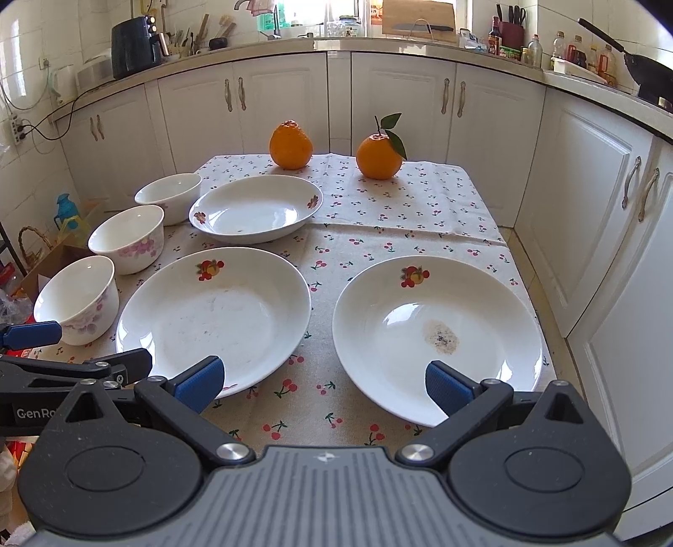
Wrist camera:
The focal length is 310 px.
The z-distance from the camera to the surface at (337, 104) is 102.7 centimetres.
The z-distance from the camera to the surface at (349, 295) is 26.9 centimetres.
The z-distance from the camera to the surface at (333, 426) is 20.9 centimetres.
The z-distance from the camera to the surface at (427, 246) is 37.6 centimetres.
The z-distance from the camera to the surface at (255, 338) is 26.5 centimetres.
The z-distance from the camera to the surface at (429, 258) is 30.2 centimetres.
